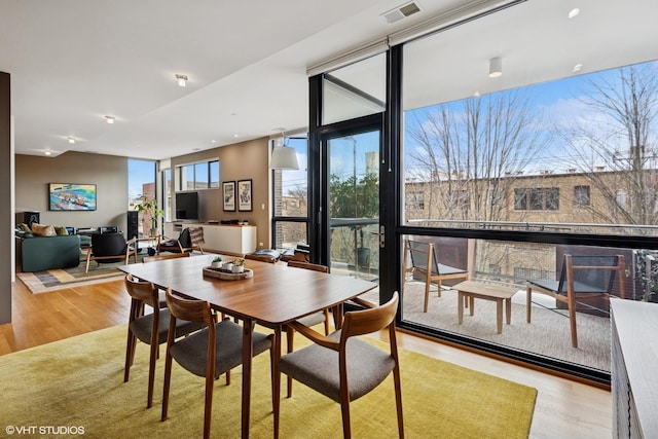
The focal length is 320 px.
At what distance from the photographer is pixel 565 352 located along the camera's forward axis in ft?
7.89

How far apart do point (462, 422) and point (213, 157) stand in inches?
333

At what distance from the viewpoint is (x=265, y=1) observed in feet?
6.70

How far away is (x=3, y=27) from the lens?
2330 mm

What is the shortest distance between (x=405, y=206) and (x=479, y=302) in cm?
111

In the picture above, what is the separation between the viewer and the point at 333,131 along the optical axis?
11.4ft

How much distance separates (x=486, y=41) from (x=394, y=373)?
2.84 meters

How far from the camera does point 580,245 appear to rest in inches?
88.7

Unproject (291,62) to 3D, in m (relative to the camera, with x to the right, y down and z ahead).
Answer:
(-0.41, -1.72, 3.50)

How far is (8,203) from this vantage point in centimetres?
315

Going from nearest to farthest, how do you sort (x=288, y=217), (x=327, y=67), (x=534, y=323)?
(x=534, y=323) → (x=327, y=67) → (x=288, y=217)

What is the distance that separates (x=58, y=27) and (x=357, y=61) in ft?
8.10

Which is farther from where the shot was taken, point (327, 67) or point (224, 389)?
point (327, 67)

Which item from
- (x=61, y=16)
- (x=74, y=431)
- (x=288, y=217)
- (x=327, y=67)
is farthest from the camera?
(x=288, y=217)

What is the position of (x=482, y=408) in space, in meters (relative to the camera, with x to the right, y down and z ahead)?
(0.90, 1.11, 1.88)

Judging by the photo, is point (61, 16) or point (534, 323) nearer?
point (61, 16)

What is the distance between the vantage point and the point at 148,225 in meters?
10.8

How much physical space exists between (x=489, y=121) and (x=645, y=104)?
962 millimetres

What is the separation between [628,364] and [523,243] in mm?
1773

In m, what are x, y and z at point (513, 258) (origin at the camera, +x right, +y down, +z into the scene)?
(1.51, 0.32, 2.62)

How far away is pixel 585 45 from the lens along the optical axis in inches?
100

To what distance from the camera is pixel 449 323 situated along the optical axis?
9.73 feet

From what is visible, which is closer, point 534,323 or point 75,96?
point 534,323
